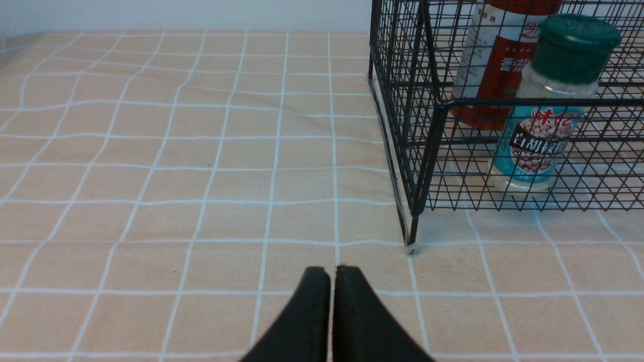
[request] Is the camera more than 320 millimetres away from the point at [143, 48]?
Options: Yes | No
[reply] Yes
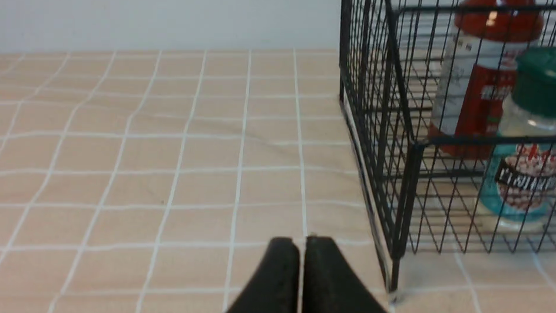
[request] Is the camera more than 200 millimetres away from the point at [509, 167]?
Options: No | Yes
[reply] Yes
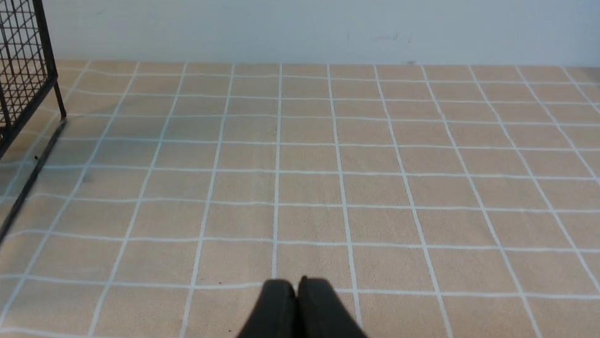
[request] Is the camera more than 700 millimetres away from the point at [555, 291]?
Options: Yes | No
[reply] No
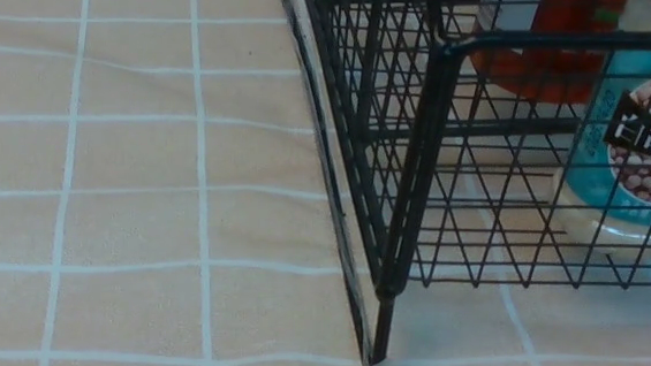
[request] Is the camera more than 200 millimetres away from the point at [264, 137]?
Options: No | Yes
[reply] Yes
